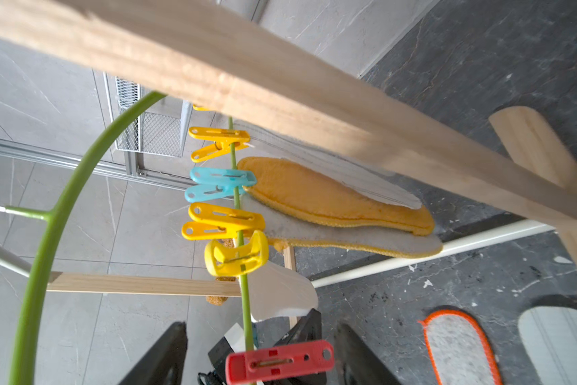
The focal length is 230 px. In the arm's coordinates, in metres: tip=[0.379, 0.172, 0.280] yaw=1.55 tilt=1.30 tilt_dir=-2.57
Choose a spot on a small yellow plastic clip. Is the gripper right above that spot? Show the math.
Small yellow plastic clip: pixel (219, 222)
Where the gripper would land: (538, 333)
Error right in the picture ≈ -0.047 m
Error up in the picture ≈ 0.062 m
Picture right, in the arm's axes = (cos(yaw), sin(yaw)) = (cos(1.55), sin(1.55)) = (0.021, 1.000)
Picture up, in the arm's axes = (-sin(yaw), cos(yaw)) = (-1.000, 0.021)
Move = error right × picture right + error up × picture up = -0.047 × (0.021, 1.000) + 0.062 × (-1.000, 0.021) = (-0.063, -0.046) m
Target = tip + move = (0.379, 0.172) + (-0.063, -0.046) = (0.316, 0.126) m
Distance to move = √((-0.063)² + (-0.046)²) = 0.078 m
Lined up (within 0.02 m)? 0.078 ≥ 0.02, so no
